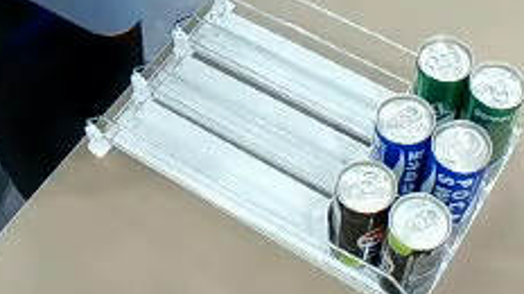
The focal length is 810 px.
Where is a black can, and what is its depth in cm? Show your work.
Position in the image: (367, 186)
Edges: (331, 205), (388, 220)
Size in pixels = sqrt((388 - 331)^2 + (220 - 205)^2) = 59 px
True size ≈ 4.9 cm
Distance = focal length * true size / size in pixels = 810 * 4.9 / 59 = 67.3 cm
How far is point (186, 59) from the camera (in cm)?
90.5
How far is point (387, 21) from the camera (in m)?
0.914
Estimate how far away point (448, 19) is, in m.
0.908
